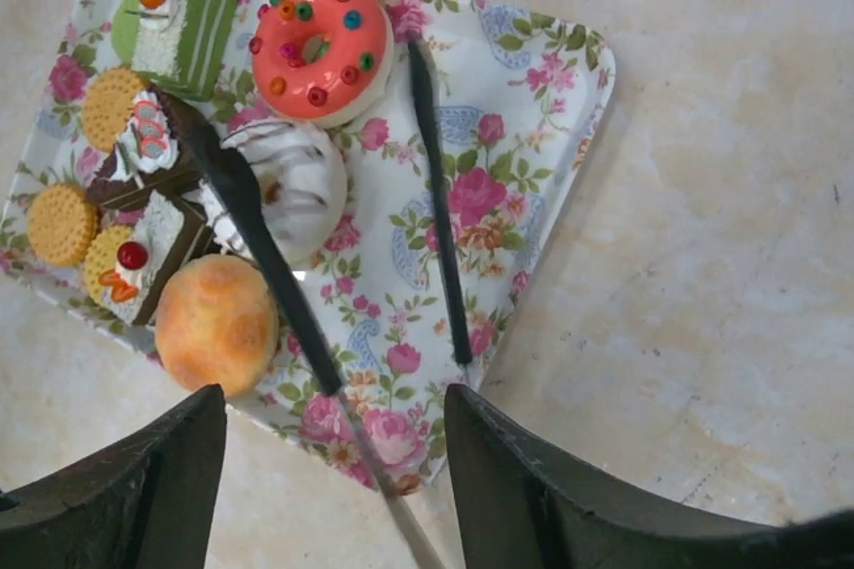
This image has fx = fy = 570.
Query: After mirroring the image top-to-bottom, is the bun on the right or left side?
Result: Left.
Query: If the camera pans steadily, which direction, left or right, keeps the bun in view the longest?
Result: Left.
